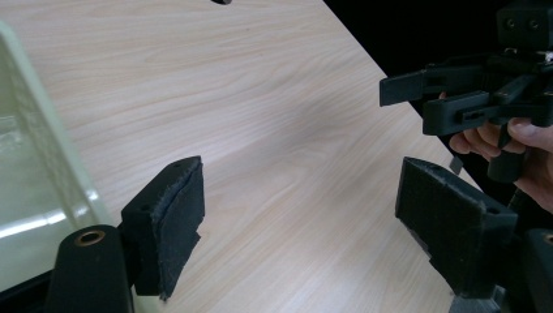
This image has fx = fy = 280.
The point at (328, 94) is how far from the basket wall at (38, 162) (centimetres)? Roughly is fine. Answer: 34 centimeters
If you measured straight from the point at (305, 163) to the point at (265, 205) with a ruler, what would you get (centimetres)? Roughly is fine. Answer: 8 centimeters
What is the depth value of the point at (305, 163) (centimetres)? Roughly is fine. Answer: 33 centimeters
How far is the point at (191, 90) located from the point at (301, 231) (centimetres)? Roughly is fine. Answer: 19 centimeters
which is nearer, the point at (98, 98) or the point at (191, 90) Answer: the point at (98, 98)
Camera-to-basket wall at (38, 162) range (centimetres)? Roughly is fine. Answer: 20 centimeters
